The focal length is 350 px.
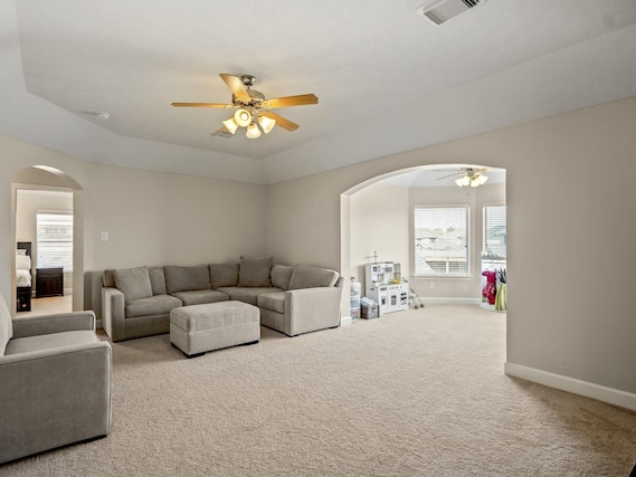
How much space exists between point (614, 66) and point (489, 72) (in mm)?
854

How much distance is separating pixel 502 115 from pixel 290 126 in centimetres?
208

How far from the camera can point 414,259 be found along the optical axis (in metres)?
7.56

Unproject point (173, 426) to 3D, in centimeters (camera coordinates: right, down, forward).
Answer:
(-105, 137, 252)

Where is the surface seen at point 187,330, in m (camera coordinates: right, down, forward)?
(-1.48, 1.04, 3.93)

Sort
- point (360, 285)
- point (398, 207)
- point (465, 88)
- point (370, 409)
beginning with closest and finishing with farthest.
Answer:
1. point (370, 409)
2. point (465, 88)
3. point (360, 285)
4. point (398, 207)

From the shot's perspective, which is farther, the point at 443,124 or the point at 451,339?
the point at 451,339

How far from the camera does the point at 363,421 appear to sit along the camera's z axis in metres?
2.64

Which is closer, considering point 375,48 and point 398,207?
point 375,48

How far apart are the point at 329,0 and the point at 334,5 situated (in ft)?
0.18

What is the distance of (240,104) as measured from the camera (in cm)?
320

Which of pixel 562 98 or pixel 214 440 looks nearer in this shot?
pixel 214 440

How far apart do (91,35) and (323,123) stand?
2.68m

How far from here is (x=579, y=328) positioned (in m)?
3.19

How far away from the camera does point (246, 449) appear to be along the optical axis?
227cm

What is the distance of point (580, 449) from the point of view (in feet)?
7.79

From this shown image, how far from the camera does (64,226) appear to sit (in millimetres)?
8549

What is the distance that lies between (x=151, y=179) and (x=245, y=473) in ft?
16.5

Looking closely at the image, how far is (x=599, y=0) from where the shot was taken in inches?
88.1

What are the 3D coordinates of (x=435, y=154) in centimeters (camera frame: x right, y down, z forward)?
(139, -100, 426)

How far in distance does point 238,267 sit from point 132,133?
2832mm

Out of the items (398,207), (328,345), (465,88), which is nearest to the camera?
(465,88)

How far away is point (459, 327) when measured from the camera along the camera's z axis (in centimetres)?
541
